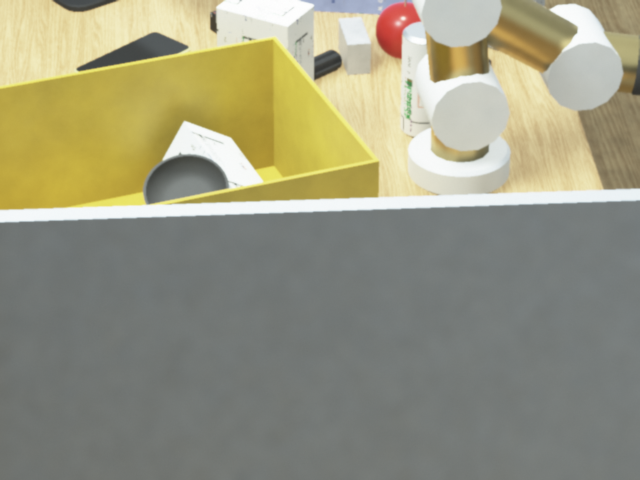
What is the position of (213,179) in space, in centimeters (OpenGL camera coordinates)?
(-11.5, 6.5, -258.2)

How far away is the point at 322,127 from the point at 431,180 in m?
0.188

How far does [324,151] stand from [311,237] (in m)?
0.406

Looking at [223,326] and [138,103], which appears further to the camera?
[138,103]

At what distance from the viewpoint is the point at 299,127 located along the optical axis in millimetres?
2678

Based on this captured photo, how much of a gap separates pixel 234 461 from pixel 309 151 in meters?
0.449

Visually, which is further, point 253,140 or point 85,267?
point 253,140

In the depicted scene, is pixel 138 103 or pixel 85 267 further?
pixel 138 103

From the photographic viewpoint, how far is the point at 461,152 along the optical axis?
2.730 metres

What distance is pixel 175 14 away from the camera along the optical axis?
3.129 m

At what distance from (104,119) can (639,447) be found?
0.717 m

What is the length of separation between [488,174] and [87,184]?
1.496ft

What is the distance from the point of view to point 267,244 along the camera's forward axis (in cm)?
222.1

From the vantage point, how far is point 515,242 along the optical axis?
88.14 inches

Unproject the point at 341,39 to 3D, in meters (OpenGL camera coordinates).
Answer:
(0.027, 0.253, -3.012)

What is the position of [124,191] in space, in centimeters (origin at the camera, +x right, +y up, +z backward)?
(-22.3, 5.5, -273.1)

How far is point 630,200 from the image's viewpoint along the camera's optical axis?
2223mm

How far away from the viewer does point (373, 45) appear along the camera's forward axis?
3057mm

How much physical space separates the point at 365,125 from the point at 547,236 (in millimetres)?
676

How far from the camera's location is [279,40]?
272.4 centimetres

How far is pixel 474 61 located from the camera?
8.769 feet
